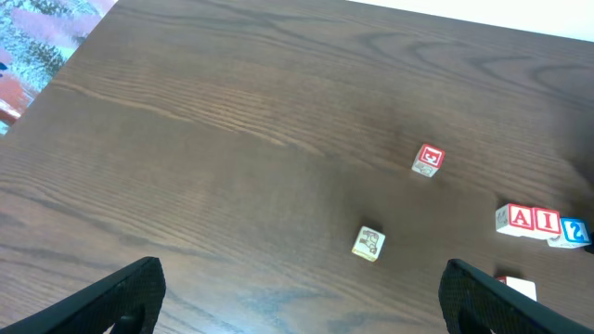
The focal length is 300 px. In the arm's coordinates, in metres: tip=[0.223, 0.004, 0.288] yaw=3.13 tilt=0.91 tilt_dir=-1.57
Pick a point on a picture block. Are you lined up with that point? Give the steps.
Picture block: pixel (574, 237)
Spot straight below the gripper: (302, 302)
Offset right in the image: about 0.324 m
Offset up in the image: about 0.071 m
Image right, in the arm's axes = (cos(yaw), sin(yaw)) = (cos(3.13), sin(3.13)) = (-1.000, 0.012)
Image up, in the arm's axes = (-sin(yaw), cos(yaw)) = (-0.012, -1.000)
Move = offset right * image right + offset up * image up = 0.324 * (-1.000, 0.012) + 0.071 * (-0.012, -1.000) = (-0.325, -0.067) m
Goal = tip + move = (0.223, 0.004) + (-0.325, -0.067) = (-0.102, -0.063) m
Length of the move = sqrt((-0.325)^2 + (-0.067)^2) = 0.332 m
Lined up (within 0.02 m)? 0.332 >= 0.02, so no
